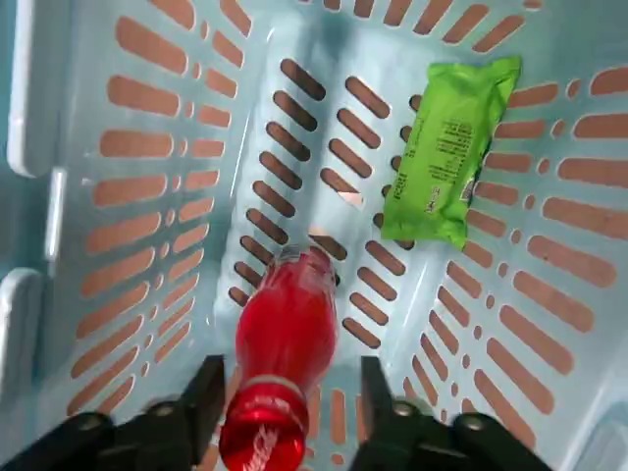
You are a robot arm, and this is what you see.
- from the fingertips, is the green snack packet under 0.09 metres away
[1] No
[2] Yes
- 1
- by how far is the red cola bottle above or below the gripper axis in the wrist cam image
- 0.011 metres up
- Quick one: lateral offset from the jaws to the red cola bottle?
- 0.003 metres left
